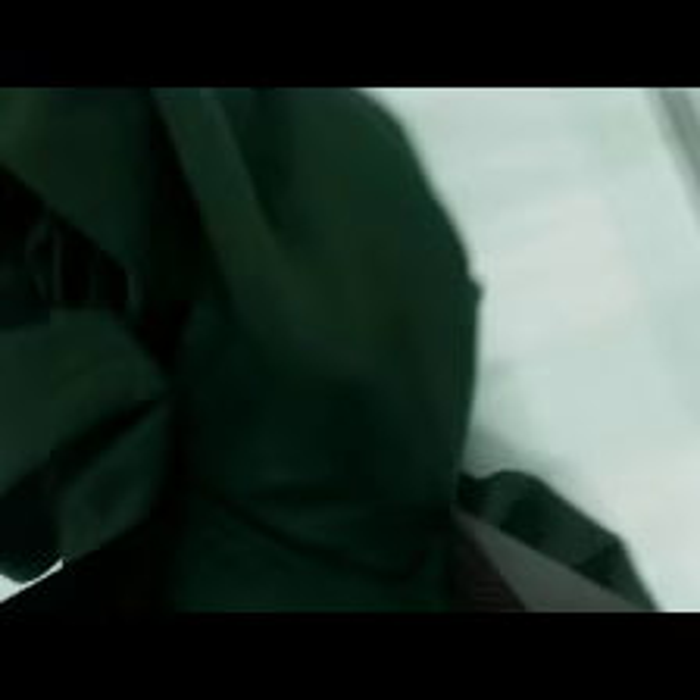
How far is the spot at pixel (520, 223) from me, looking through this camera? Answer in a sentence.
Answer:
The depth of the spot at pixel (520, 223) is 21.8 centimeters.
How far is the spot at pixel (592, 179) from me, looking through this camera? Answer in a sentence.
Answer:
The depth of the spot at pixel (592, 179) is 21.2 centimeters.
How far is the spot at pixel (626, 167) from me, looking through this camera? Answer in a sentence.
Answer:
The depth of the spot at pixel (626, 167) is 20.9 centimeters.
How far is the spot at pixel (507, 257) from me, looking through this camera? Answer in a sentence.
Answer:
The depth of the spot at pixel (507, 257) is 22.1 centimeters.
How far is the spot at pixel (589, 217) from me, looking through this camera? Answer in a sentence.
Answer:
The depth of the spot at pixel (589, 217) is 21.4 centimeters.
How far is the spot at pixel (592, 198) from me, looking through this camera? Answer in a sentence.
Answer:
The depth of the spot at pixel (592, 198) is 21.3 centimeters.
